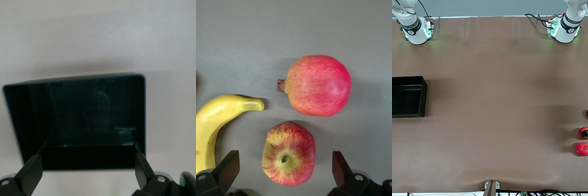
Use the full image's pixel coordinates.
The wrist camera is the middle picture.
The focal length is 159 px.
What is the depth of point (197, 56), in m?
0.23
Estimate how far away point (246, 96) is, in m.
0.24
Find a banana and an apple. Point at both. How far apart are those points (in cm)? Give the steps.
Banana: at (209, 132), depth ≈ 20.9 cm
Apple: at (289, 153), depth ≈ 17.7 cm
Gap across the image ≈ 10.9 cm
Depth gap = 20.9 - 17.7 = 3.2 cm
Straight-line distance = √(gap across the image² + depth gap²) = √(10.9² + 3.2²) = 11.4 cm
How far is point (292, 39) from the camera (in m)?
0.23
